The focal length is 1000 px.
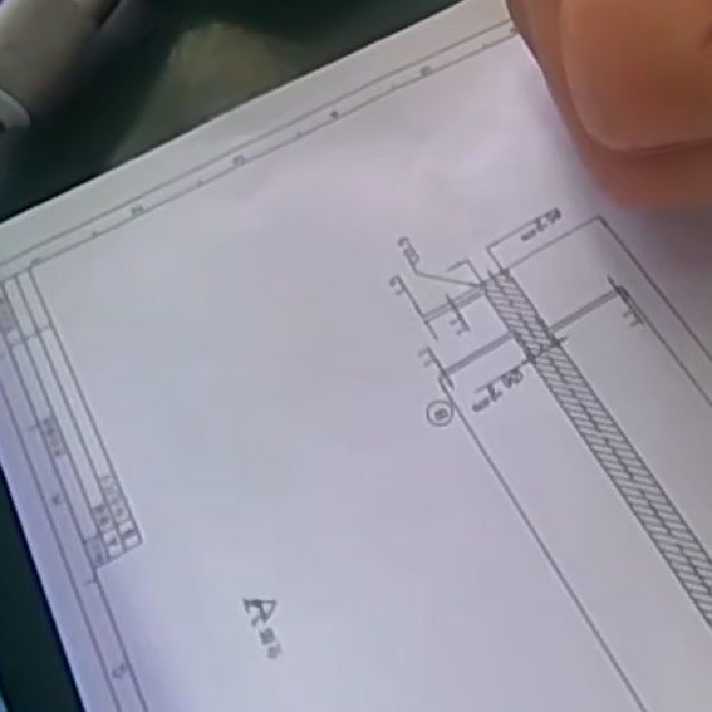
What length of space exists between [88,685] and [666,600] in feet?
0.293

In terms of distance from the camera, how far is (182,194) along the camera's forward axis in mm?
197

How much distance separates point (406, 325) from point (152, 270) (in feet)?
0.161

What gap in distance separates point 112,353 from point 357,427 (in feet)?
0.153

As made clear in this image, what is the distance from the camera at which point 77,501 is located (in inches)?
7.03

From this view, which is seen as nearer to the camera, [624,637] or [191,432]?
[624,637]

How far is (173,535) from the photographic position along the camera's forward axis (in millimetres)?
174

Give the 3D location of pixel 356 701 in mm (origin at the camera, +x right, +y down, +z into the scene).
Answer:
(1, 50, 160)

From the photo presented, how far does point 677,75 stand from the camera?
12.3cm

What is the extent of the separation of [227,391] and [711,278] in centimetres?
8.8

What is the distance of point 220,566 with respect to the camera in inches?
6.73

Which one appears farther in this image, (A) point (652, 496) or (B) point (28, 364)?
(B) point (28, 364)

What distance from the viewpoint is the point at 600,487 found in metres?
0.165

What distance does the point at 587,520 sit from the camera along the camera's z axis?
164 millimetres

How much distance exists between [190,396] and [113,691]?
47mm

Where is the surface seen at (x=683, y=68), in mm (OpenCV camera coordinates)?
(42, -37, 123)

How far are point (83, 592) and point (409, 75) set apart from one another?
0.368ft

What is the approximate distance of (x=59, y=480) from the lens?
0.593 feet

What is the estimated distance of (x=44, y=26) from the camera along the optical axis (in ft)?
0.642

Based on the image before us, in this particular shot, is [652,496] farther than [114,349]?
No

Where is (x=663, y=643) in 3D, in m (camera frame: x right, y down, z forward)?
(0.047, 0.043, 0.155)
